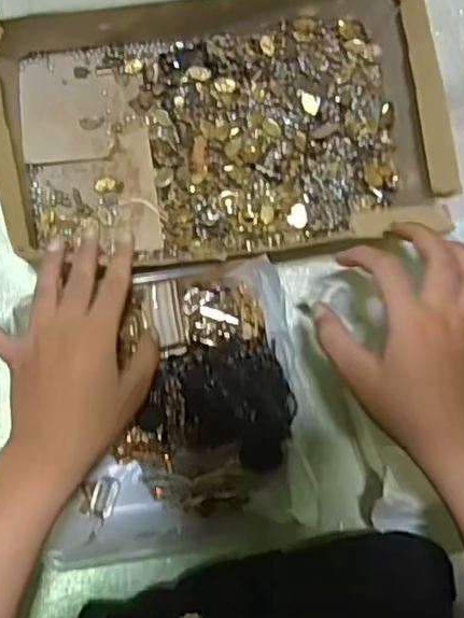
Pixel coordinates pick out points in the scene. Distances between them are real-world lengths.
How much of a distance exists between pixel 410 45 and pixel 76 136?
28.0cm

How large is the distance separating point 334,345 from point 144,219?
0.209m

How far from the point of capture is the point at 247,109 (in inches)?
22.34

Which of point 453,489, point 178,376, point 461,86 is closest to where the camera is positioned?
point 453,489

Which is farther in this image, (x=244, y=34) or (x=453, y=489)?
(x=244, y=34)

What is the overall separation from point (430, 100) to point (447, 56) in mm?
156

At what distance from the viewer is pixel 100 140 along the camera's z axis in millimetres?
554

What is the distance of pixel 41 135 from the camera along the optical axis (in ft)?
1.793

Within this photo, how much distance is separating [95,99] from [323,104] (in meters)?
0.198

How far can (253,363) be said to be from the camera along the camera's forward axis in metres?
0.498

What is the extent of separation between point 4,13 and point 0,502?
1.082 feet

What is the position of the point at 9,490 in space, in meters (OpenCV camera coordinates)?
(-0.126, 0.100, 0.378)

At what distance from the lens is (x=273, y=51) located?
56.5cm

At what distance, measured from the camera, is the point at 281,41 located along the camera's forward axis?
1.862ft

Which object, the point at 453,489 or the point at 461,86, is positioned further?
the point at 461,86

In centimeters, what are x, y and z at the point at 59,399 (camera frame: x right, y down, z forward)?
(-10.5, 5.4, 40.3)

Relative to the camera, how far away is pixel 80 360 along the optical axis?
41.2 centimetres

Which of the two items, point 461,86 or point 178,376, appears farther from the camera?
point 461,86

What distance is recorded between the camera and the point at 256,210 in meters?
0.547

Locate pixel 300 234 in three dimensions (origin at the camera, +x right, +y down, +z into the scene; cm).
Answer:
(5.5, -6.3, 55.1)

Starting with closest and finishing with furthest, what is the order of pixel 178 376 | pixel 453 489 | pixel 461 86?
pixel 453 489, pixel 178 376, pixel 461 86

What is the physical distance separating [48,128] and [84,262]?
0.175 metres

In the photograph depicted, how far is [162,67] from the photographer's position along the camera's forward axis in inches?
22.21
